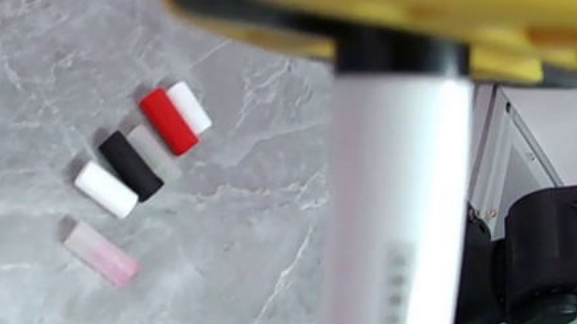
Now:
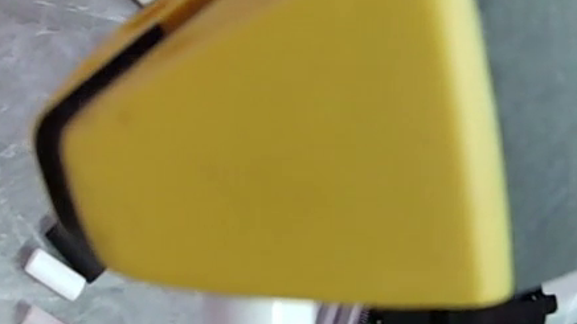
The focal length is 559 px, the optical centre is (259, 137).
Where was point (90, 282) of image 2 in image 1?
[143, 200]
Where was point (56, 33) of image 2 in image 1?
out of view
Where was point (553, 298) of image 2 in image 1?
out of view
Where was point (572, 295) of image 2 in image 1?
out of view
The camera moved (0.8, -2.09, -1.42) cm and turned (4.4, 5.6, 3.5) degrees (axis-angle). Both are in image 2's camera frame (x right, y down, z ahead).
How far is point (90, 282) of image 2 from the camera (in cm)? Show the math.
Same point in image 1: (143, 200)
Lens distortion: too large to triangulate
Estimated depth: about 28.8 cm
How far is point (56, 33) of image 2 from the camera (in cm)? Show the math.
Same point in image 1: out of view, so can't triangulate
Estimated depth: about 35.9 cm
